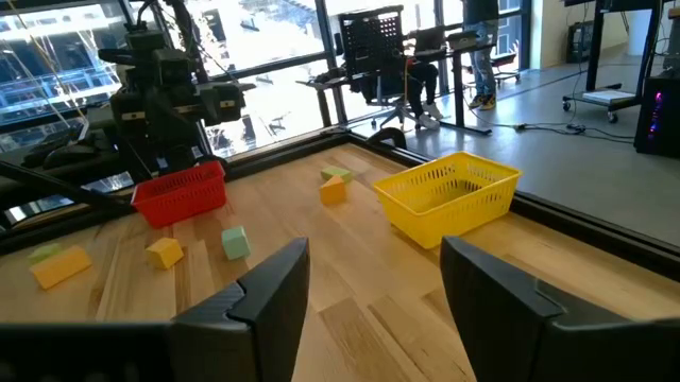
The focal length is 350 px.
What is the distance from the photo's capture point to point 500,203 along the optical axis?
0.42 meters

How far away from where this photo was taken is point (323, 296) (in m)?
0.37

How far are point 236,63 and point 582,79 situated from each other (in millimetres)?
3854

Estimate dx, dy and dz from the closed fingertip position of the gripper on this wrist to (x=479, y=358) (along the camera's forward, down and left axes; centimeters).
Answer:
(-2.7, 2.1, -2.1)

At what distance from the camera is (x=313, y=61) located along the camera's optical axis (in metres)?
3.40

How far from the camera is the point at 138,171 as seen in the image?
0.97m

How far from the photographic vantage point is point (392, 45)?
2.53m

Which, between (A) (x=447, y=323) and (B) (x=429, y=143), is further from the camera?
(B) (x=429, y=143)

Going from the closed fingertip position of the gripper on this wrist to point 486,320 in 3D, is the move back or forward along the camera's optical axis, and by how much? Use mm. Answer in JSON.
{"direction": "back", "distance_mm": 31}

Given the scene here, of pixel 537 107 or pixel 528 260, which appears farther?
pixel 537 107

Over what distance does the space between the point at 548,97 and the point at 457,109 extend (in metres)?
1.14

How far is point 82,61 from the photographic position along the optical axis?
2684 millimetres

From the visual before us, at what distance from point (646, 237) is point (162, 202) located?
65.1 cm

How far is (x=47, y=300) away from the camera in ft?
1.46

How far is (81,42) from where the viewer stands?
8.691 feet

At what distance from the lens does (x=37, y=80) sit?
2614mm

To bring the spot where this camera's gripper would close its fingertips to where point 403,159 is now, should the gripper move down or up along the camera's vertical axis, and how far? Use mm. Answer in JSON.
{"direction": "up", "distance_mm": 80}

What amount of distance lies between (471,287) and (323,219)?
1.444 ft

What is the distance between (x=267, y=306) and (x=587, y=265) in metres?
0.38

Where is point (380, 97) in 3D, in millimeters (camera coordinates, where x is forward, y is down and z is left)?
(2783, -766, -268)

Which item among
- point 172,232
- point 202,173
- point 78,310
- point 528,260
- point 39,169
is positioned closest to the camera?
point 528,260

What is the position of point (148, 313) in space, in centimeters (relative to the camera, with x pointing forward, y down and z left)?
(38.9, 13.8, 22.6)

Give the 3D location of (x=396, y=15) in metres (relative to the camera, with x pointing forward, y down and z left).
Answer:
(2.461, -1.265, -0.352)

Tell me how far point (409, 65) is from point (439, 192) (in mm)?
2645

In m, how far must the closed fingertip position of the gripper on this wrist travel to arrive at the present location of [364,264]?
0.30

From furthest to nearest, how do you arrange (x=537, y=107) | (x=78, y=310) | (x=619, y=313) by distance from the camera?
(x=537, y=107) > (x=78, y=310) > (x=619, y=313)
